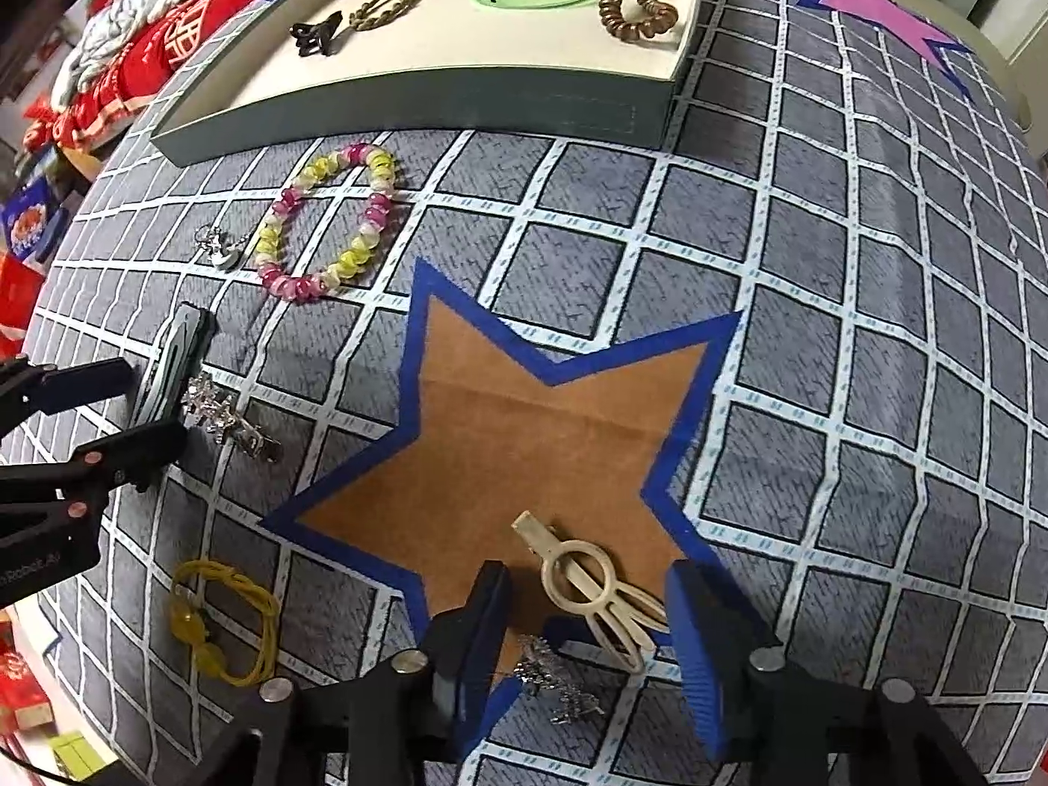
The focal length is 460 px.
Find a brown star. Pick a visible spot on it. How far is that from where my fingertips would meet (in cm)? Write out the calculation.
Where the fingertips would meet: at (589, 586), depth ~ 12.9 cm
Brown star: at (504, 443), depth ~ 13.1 cm
Forward = object depth - fingertip depth = 13.1 - 12.9 = 0.2 cm
Right of the fingertips ~ -2.4 cm
Down from the fingertips ~ -4.1 cm
Total distance = sqrt(forward**2 + right**2 + down**2) = sqrt(0.2**2 + (-2.4)**2 + (-4.1)**2) = 4.8 cm
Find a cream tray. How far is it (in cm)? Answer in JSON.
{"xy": [504, 85], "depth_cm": 12.0}
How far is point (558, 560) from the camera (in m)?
0.125
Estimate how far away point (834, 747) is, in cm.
6.2
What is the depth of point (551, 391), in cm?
13.2
